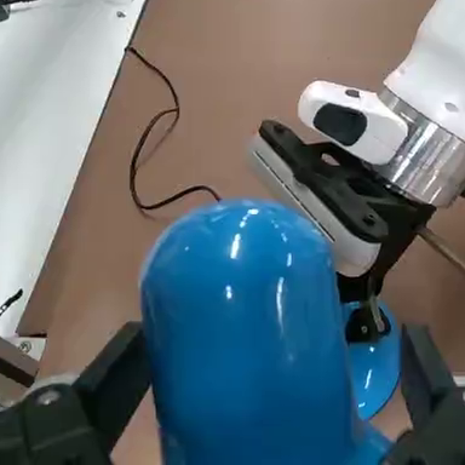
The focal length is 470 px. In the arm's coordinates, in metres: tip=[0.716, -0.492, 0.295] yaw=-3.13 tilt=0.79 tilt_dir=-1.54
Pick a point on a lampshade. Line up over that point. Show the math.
Lampshade: at (241, 332)
Spot straight below the gripper: (277, 333)
Error right in the picture ~ -0.006 m
Error up in the picture ~ -0.012 m
Picture right, in the arm's axes = (cos(yaw), sin(yaw)) = (cos(-3.13), sin(-3.13)) = (-1.000, -0.012)
Picture up, in the arm's axes = (-sin(yaw), cos(yaw)) = (0.012, -1.000)
Move = error right * picture right + error up * picture up = -0.006 * (-1.000, -0.012) + (-0.012) * (0.012, -1.000) = (0.006, 0.012) m
Target = tip + move = (0.716, -0.492) + (0.006, 0.012) = (0.722, -0.480) m
Distance to move = sqrt(0.006**2 + 0.012**2) = 0.013 m
Lined up before moving (within 0.02 m)? 0.013 < 0.02, so yes
